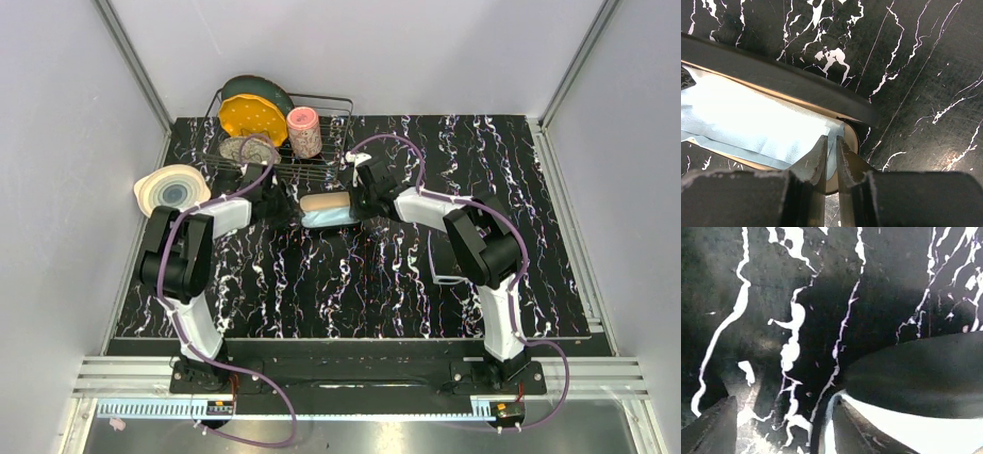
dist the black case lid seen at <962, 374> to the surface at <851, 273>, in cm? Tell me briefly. Approximately 6.0 cm.
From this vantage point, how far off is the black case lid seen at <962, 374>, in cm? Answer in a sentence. The depth is 13.6 cm.
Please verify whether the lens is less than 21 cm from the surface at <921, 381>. Yes
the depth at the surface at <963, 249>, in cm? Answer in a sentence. The surface at <963, 249> sits about 19.7 cm away.
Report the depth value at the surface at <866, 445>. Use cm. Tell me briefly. Roughly 9.7 cm from the viewpoint.
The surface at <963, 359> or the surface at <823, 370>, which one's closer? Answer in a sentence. The surface at <963, 359> is closer.
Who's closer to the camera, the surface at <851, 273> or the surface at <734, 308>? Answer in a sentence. The nearer one is the surface at <734, 308>.
